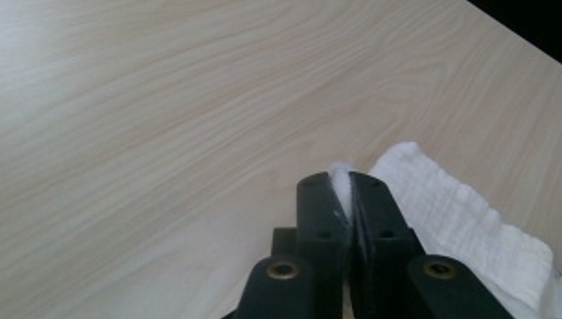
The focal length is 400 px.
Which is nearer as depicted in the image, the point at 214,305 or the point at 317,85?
the point at 214,305

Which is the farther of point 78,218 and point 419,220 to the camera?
point 419,220

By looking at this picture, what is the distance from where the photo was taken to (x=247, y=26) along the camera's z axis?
33.5 cm

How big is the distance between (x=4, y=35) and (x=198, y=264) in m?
0.187

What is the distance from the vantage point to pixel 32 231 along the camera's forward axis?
7.15 inches

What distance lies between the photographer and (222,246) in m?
0.202

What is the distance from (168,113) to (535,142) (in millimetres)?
318

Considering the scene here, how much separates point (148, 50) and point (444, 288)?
0.264 m

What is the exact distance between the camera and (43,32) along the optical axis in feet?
0.864

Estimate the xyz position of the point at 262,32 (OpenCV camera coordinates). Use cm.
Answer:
(-1.5, -10.4, 33.6)

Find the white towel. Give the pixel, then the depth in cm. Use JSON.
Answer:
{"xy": [463, 224], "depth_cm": 23.0}

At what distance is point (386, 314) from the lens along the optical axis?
7.5 centimetres

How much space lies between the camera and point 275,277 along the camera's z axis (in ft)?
0.227

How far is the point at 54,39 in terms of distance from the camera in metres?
0.262

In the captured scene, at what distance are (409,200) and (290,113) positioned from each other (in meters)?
0.102

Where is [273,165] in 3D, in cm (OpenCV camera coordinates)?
(-0.4, 0.4, 24.7)

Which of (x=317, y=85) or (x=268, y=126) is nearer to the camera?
(x=268, y=126)

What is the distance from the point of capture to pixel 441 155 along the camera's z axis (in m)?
0.301
